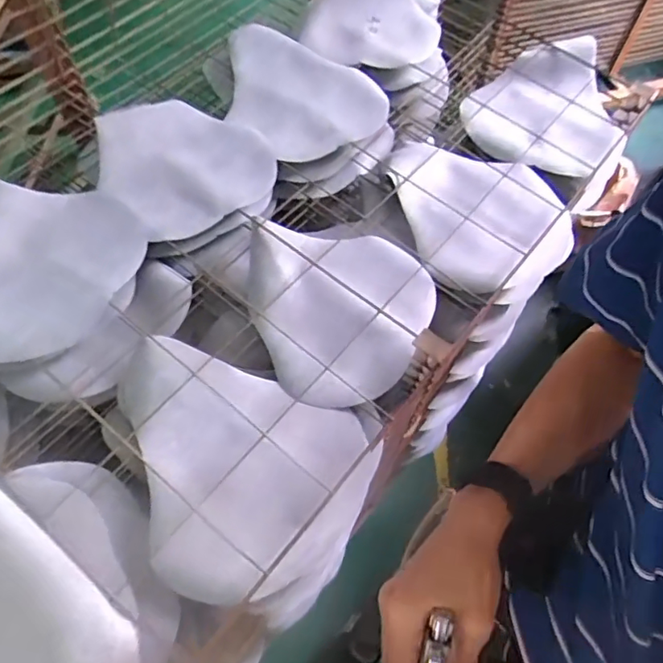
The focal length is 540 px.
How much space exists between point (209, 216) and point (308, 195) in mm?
153

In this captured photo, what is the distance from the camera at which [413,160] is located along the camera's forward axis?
31.01 inches

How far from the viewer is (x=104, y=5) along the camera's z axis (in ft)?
2.58

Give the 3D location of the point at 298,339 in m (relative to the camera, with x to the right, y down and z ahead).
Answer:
(-0.038, 0.010, 0.629)

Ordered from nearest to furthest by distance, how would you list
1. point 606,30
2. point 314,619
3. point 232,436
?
point 232,436
point 314,619
point 606,30

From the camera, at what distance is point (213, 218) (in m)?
0.70

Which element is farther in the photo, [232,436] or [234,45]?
[234,45]

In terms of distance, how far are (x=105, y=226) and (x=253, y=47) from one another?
40.6 cm

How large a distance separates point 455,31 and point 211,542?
97.8 centimetres

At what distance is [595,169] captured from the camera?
31.42 inches

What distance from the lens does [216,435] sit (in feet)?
1.95

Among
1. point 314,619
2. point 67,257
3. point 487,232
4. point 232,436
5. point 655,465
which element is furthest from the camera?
point 314,619

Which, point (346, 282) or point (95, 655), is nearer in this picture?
point (95, 655)

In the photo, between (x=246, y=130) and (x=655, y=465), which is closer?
(x=655, y=465)

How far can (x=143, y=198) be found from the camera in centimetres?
70.7

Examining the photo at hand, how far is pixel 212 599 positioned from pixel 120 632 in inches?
3.36

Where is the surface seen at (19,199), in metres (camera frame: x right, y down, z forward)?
(-0.391, -0.165, 0.675)

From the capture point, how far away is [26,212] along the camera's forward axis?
0.67 meters

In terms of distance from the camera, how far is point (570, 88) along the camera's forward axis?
0.88 meters

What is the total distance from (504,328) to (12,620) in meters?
0.66

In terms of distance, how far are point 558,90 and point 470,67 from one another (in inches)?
6.76

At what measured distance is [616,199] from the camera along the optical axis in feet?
5.51

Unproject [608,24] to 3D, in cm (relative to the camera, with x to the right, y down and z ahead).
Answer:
(107.0, -118.5, 207.8)
